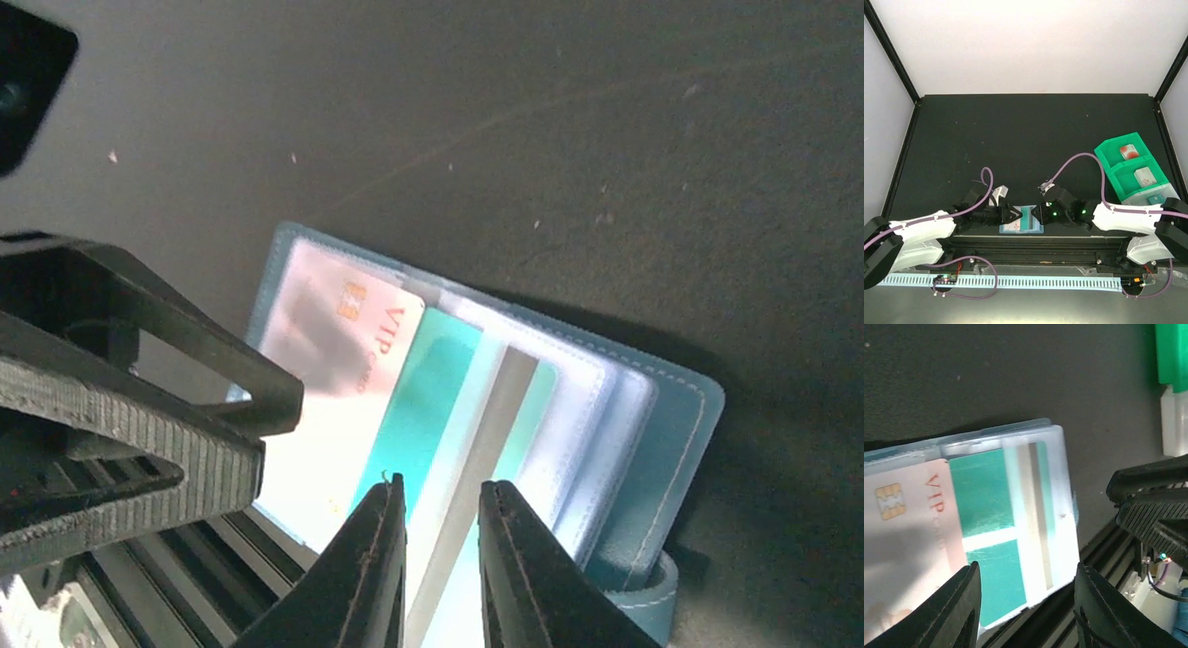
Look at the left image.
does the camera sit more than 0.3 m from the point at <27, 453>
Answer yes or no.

no

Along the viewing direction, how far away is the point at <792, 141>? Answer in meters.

0.120 m

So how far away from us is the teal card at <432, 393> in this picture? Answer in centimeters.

15.3 cm

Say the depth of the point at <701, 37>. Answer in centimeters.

13.3 cm

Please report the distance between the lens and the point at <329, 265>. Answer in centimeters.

18.2 cm

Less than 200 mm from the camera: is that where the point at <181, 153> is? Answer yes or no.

no

